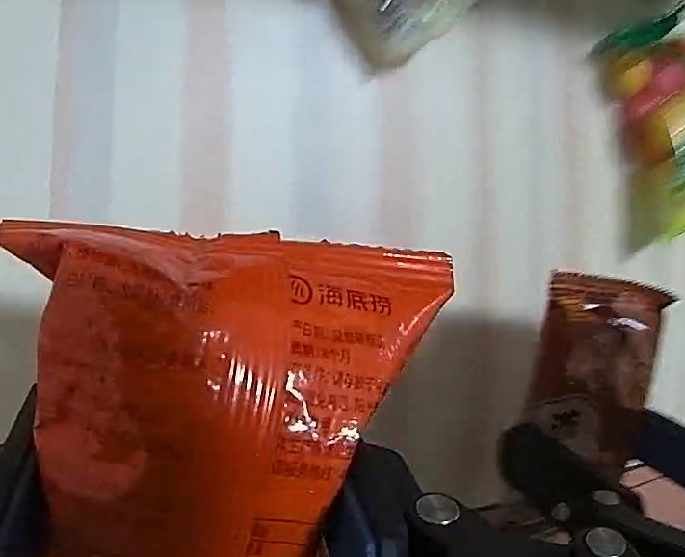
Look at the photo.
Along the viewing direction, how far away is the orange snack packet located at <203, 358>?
Around 8.3 centimetres.
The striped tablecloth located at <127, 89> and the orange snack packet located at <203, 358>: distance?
About 10.7 centimetres apart.
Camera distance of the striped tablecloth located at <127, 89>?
The depth is 15.6 centimetres.
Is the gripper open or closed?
Open
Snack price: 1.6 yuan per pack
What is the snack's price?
1.6 yuan per pack
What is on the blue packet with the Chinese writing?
That packet is orange-red, not blue.
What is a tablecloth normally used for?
It covers and protects a table.
